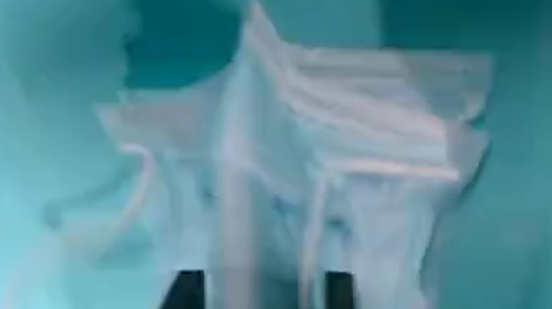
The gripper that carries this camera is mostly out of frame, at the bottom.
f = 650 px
Gripper needs to face the used mask at (350, 139). What's the shift across and up/down?
(A) right by 2.1 cm and up by 3.6 cm
(B) right by 2.1 cm and down by 3.6 cm
(C) left by 2.1 cm and up by 3.6 cm
(D) left by 2.1 cm and down by 3.6 cm
(A)
If the hand keeps moving straight where it points, how far until the fingertips are level with the used mask at (350, 139)?
(A) 2.5 cm
(B) 4.6 cm
(C) 1.3 cm
(D) 0.7 cm
(A)
